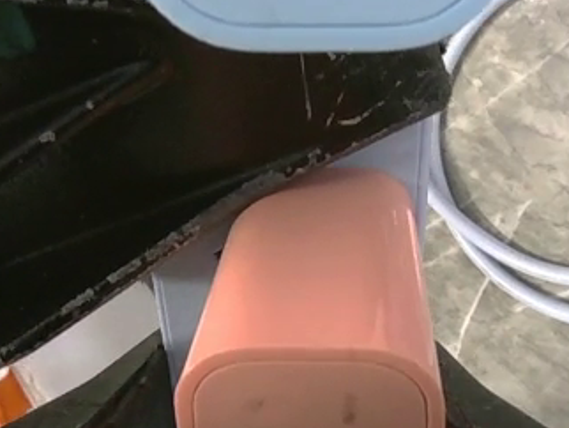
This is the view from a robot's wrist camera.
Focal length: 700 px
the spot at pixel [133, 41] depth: 8 centimetres
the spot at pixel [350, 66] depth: 9 centimetres
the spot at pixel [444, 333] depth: 32 centimetres
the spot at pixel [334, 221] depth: 10 centimetres
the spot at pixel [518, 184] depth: 27 centimetres
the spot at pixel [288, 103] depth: 9 centimetres
